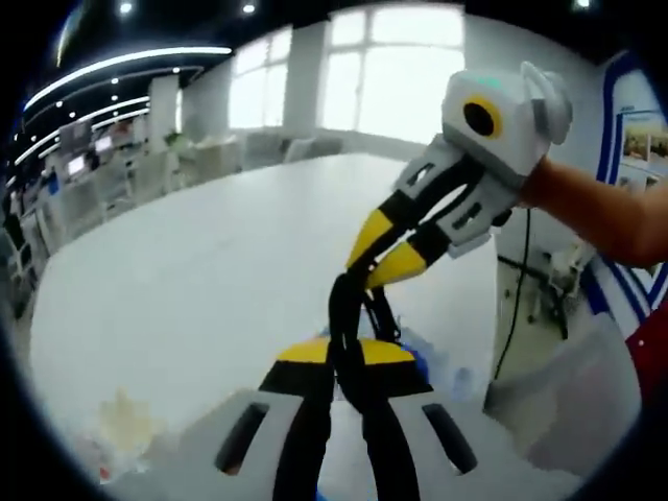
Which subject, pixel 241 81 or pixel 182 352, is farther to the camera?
pixel 241 81

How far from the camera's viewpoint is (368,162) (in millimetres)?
1524

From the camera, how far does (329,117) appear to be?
8.058 feet

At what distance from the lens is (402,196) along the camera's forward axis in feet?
0.510

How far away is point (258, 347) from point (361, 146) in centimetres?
251.1

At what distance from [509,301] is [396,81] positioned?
7.924 feet

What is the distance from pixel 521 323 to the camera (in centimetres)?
124.0

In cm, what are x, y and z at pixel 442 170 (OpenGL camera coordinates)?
(7.4, 5.5, -14.6)

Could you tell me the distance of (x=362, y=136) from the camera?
2332 millimetres

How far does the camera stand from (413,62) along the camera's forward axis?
164.2 centimetres

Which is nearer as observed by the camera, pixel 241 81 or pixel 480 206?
pixel 480 206

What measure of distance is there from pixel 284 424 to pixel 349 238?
1.635 feet

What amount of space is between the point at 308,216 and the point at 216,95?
4912 millimetres

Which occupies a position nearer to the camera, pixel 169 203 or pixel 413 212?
pixel 413 212

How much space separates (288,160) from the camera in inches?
51.17

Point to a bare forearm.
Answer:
(600, 204)

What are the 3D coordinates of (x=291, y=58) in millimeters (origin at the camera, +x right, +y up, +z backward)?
(-741, 2701, -2302)

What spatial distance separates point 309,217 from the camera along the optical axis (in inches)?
24.38
